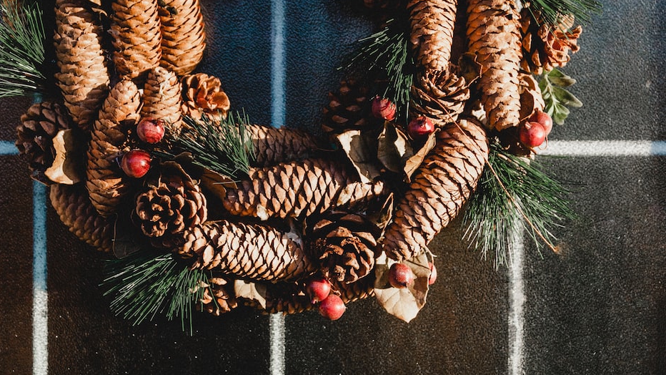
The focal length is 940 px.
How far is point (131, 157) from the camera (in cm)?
55.0
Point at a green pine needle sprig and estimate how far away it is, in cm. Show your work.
Position in the image: (514, 206)
Edges: (482, 252), (541, 167)
Size in pixels = sqrt((541 - 482)^2 + (252 - 167)^2) = 103 px
True size ≈ 6.5 cm
Depth = focal length * true size / size in pixels = 940 * 6.5 / 103 = 59.3 cm
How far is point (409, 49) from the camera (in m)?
0.56
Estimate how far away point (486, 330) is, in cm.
66.7
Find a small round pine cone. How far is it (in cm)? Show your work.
Position in the image: (40, 137)
Edges: (33, 178), (46, 103)
Size in pixels = sqrt((46 - 33)^2 + (178 - 103)^2) = 76 px
True size ≈ 4.6 cm
Depth = focal length * true size / size in pixels = 940 * 4.6 / 76 = 56.9 cm
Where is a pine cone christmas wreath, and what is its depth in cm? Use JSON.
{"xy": [389, 89], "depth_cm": 56.6}
